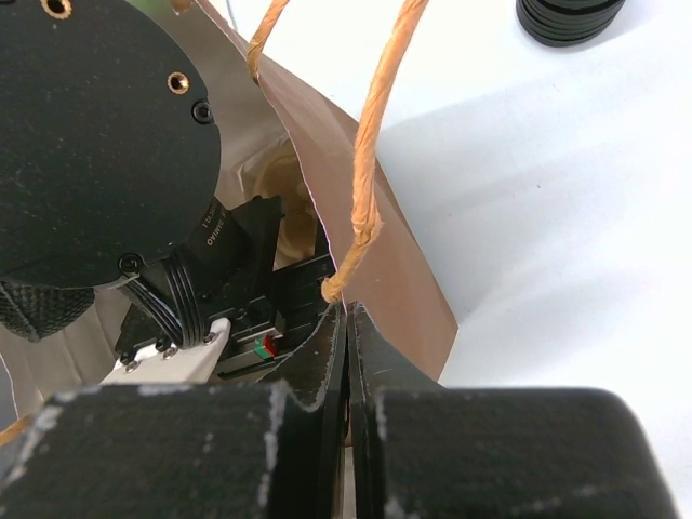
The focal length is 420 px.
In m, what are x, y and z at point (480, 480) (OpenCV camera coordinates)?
(0.010, 0.016, 0.030)

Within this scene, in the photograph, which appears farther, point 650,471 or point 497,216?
point 497,216

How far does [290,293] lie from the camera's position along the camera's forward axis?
0.605 feet

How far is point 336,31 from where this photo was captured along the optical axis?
1.472ft

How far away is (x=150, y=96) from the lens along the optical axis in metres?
0.119

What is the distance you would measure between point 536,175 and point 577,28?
0.126 m

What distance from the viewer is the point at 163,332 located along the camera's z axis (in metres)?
0.179

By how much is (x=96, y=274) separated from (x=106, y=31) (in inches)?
2.60

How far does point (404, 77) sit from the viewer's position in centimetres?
42.6

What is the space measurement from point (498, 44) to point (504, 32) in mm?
13

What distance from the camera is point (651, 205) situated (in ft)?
1.189

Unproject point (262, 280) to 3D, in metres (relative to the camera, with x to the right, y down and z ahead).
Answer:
(-0.037, 0.010, 0.182)

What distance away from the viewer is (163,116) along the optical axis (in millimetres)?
122

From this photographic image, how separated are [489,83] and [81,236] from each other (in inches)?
15.37

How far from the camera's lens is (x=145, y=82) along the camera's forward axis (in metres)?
0.117

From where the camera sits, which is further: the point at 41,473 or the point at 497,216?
the point at 497,216

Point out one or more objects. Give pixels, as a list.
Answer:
- twine handle (373,141)

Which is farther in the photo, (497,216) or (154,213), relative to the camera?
(497,216)
